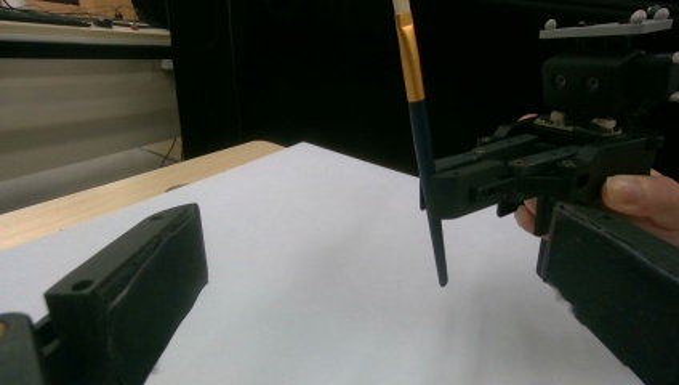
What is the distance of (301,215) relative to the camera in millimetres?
406

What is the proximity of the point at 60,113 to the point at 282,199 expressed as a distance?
53.49 inches

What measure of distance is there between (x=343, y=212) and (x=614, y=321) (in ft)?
1.194

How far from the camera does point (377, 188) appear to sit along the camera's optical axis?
1.664 ft

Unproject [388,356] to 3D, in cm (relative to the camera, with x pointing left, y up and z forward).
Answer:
(-3.5, -11.6, 24.3)

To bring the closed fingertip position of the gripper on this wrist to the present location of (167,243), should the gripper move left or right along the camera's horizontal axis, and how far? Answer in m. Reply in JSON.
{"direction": "left", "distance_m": 0.044}

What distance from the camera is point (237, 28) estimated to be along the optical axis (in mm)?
1350

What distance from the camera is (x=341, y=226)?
396 mm

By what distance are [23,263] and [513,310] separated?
16.10 inches

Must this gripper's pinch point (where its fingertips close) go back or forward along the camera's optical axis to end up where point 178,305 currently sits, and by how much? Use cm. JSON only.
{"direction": "back", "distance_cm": 4.1}

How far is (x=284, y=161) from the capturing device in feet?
1.811

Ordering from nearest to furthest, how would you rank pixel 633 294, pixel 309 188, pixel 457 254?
pixel 633 294 < pixel 457 254 < pixel 309 188

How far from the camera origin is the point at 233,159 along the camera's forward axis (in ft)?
1.906

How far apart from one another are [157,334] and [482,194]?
0.153m

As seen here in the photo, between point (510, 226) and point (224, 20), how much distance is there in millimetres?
1305

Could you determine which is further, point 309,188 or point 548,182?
point 309,188

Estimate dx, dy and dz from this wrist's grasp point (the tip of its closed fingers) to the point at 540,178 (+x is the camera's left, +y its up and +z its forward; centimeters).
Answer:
(-8.9, 1.3, 5.8)

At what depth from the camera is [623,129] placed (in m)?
0.189

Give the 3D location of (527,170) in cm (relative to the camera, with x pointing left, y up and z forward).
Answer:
(-9.4, 1.0, 17.2)

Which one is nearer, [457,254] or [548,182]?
[548,182]

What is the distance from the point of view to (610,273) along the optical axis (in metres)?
0.065

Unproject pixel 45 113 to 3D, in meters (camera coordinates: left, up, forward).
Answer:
(1.084, 0.290, 1.270)

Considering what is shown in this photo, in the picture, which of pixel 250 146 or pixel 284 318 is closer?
pixel 284 318

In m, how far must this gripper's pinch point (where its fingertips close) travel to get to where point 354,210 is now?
0.324

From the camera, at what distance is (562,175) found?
168 millimetres

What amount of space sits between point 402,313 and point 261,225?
0.576 ft

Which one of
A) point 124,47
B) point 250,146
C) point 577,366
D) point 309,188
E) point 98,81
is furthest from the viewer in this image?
point 98,81
